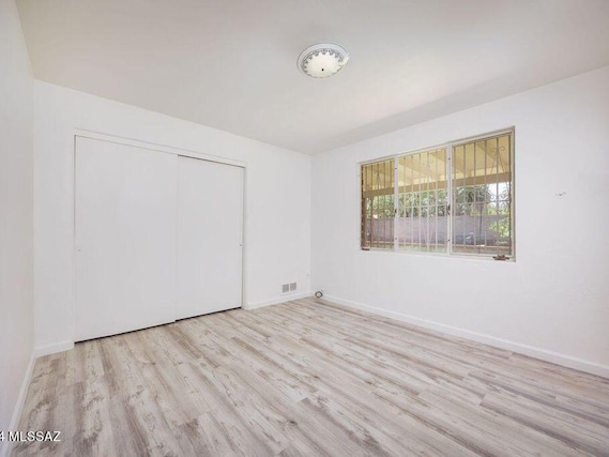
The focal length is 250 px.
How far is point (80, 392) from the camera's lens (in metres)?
1.90

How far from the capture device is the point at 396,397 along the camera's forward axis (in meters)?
1.89

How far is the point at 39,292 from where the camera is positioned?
243 centimetres

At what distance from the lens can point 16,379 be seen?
64.9 inches

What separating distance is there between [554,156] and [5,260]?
4316 mm

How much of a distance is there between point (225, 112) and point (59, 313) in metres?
2.74

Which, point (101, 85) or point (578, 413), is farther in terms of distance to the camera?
point (101, 85)

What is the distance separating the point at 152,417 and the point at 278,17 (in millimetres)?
2791

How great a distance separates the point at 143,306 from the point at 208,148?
2.21m

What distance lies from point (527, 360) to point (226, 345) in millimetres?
2995

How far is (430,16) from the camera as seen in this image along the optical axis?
1693mm

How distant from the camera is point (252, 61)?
2.15 metres

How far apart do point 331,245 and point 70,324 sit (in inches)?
138

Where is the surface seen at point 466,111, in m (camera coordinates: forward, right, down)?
(2.97, 1.89, -1.36)

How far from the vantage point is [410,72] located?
2.27 meters

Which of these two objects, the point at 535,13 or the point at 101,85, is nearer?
the point at 535,13

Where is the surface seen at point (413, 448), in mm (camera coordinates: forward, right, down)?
(1448, 623, 1259)

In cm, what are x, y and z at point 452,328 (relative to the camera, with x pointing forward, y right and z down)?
(302, 176, 119)

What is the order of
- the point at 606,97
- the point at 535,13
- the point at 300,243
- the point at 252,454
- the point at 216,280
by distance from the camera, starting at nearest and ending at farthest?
the point at 252,454 < the point at 535,13 < the point at 606,97 < the point at 216,280 < the point at 300,243

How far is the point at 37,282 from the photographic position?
2.42 meters

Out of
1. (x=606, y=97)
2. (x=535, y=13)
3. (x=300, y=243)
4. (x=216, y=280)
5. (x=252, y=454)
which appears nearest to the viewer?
(x=252, y=454)

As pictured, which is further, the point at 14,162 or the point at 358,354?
the point at 358,354

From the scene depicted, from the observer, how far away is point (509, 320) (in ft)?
8.63
